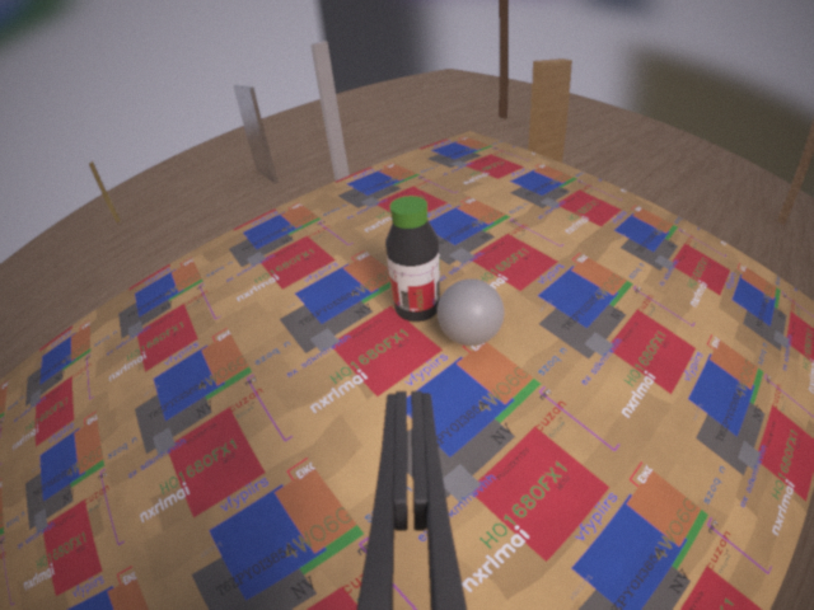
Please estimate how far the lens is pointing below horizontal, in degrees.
44 deg.

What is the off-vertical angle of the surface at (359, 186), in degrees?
90 deg.

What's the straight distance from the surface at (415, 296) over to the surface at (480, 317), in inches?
3 inches.

